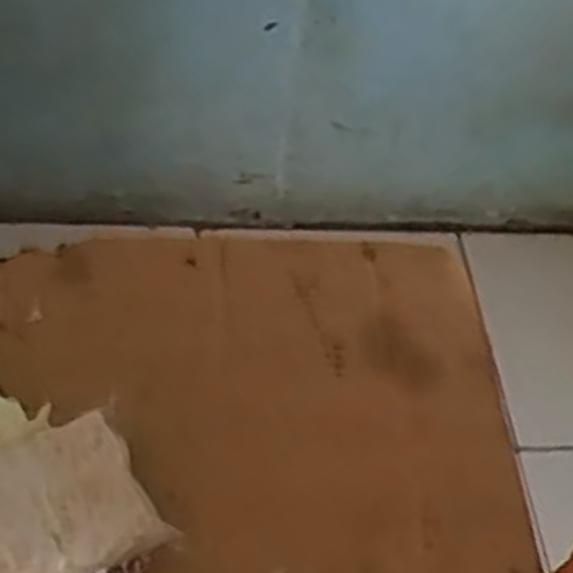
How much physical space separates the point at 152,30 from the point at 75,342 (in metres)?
0.826

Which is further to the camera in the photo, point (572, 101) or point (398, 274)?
point (572, 101)

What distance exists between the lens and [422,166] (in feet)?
4.683

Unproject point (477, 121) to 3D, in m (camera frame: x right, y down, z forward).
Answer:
(0.266, -0.230, 1.372)

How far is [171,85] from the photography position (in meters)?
1.307

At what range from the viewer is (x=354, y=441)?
1.566ft

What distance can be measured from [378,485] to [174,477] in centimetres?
9.5

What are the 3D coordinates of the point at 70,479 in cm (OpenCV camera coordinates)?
(-9.3, 8.3, 42.7)

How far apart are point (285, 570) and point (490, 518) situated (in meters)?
0.096

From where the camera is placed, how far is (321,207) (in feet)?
4.940

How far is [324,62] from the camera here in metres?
1.319

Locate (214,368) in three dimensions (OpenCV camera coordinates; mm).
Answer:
(-37, 42, 510)

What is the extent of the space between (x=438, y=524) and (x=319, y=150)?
101.9 centimetres

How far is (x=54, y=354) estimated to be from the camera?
0.512 m

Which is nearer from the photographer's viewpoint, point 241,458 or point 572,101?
point 241,458

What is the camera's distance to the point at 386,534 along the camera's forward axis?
1.450ft

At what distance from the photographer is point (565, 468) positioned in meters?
1.212

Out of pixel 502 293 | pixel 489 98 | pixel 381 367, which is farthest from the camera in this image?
pixel 502 293

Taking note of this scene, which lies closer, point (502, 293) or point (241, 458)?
point (241, 458)

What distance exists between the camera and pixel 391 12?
1.268m

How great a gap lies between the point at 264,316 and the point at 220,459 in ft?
0.299

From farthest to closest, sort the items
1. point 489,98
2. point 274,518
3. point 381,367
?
1. point 489,98
2. point 381,367
3. point 274,518

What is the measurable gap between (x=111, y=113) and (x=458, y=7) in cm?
47.4
